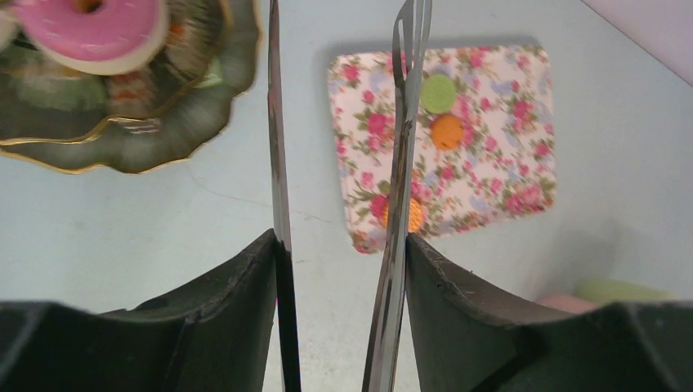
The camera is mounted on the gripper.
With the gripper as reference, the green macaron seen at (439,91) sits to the right.
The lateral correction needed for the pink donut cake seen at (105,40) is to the left.
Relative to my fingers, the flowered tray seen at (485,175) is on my right.
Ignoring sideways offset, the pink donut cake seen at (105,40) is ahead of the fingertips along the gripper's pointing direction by 94 mm.
